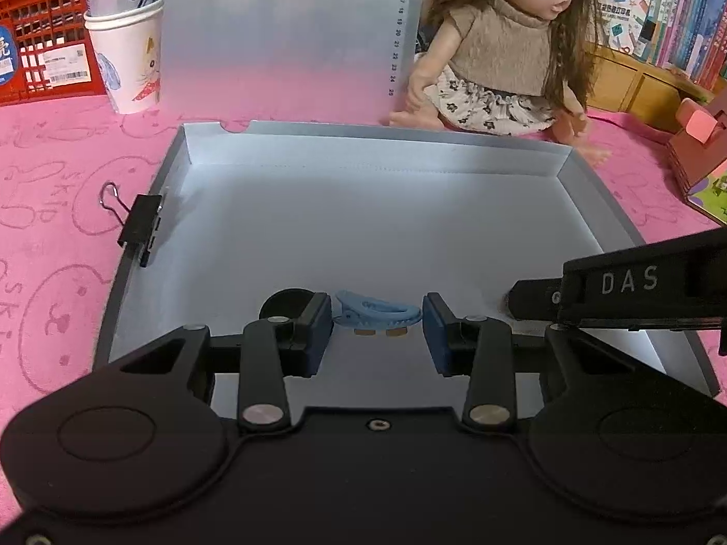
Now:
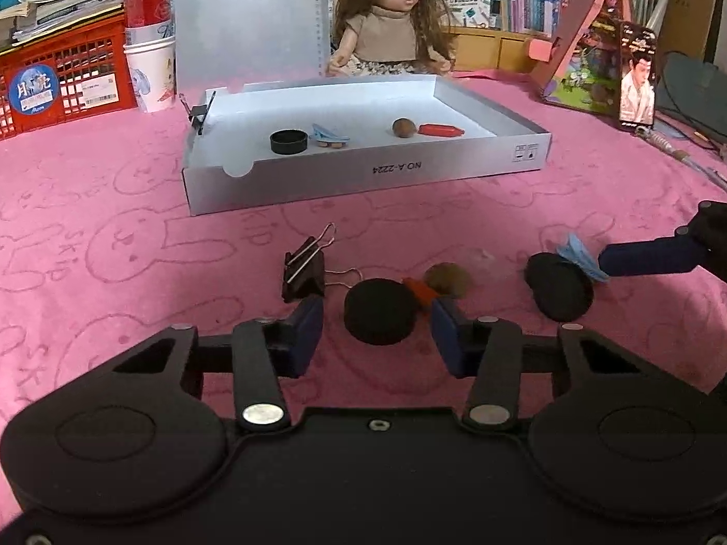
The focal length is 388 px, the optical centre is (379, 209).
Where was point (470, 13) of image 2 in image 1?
[617, 30]
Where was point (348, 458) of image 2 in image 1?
on the gripper
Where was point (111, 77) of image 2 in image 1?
[80, 49]
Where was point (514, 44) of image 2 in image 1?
[656, 85]
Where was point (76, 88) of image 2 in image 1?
[38, 59]
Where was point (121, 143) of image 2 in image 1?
[55, 203]
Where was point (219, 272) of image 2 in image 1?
out of view
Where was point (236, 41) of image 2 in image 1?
[262, 16]
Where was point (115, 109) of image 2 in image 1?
[86, 92]
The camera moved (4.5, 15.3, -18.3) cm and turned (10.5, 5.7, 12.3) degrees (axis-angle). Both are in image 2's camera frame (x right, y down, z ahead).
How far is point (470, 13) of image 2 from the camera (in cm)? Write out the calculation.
Match in image 1: (617, 30)
Lens distortion: too large to triangulate
Estimated depth ≈ 62.8 cm
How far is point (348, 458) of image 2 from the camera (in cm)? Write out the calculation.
Match in image 1: it moves with the camera, so can't triangulate
Estimated depth ≈ 5.0 cm
